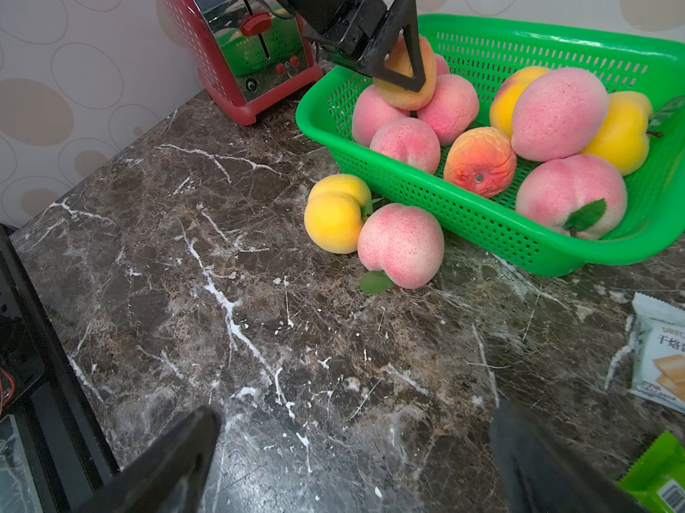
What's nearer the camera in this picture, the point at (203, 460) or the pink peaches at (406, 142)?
the point at (203, 460)
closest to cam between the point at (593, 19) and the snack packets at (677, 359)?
the snack packets at (677, 359)
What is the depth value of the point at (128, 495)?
6.3 cm
